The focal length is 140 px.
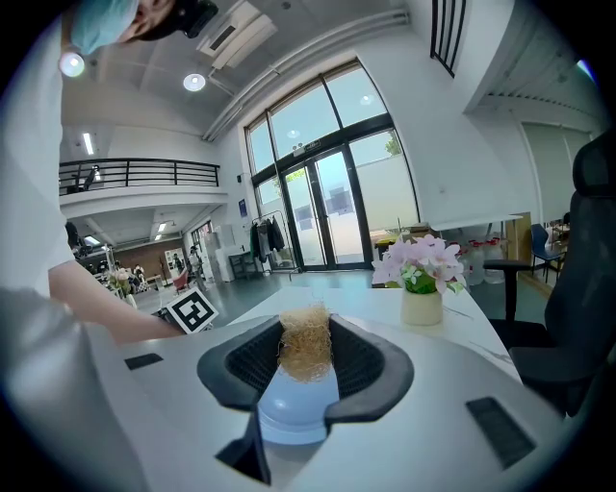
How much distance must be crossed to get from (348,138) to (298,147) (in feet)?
3.489

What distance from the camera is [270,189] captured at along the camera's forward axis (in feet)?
11.202

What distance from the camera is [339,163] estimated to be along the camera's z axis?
2515mm

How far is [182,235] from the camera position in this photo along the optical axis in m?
5.255

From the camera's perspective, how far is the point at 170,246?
476.9cm

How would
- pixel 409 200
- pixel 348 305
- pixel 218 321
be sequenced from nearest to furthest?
pixel 348 305 → pixel 218 321 → pixel 409 200

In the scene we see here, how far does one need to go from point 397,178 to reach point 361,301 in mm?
2469

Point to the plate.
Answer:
(288, 408)

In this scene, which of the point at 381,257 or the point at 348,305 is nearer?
the point at 348,305

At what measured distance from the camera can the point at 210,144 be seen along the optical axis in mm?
3663

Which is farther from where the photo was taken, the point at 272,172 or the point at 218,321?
the point at 272,172

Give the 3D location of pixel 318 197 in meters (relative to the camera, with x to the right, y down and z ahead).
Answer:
(0.264, -0.913, 2.845)

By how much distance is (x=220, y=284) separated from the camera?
3627mm

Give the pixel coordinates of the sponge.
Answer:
(304,345)

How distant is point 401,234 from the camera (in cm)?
162.9

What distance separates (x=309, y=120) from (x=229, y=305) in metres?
4.013

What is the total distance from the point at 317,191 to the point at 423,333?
9.441ft

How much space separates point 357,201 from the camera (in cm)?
246.1

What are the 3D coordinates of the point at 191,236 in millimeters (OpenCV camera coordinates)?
(-4948, -246, 5359)
